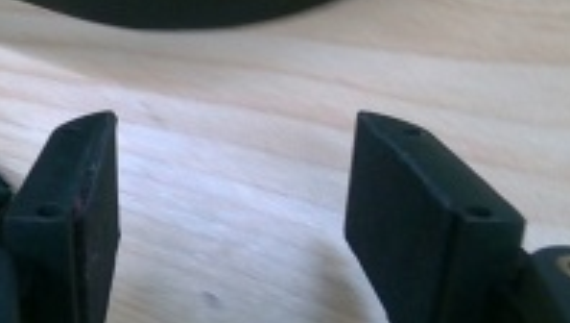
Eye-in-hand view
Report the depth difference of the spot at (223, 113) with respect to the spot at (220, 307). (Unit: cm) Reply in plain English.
The spot at (223, 113) is farther by 2.1cm.
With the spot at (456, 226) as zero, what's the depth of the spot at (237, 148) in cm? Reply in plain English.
5.8cm more distance.
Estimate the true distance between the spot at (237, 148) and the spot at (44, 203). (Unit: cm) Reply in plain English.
Close to 6.5cm.
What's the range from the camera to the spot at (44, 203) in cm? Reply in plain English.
I'd estimate 6.9cm.
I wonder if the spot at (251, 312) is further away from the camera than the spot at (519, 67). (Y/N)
N.
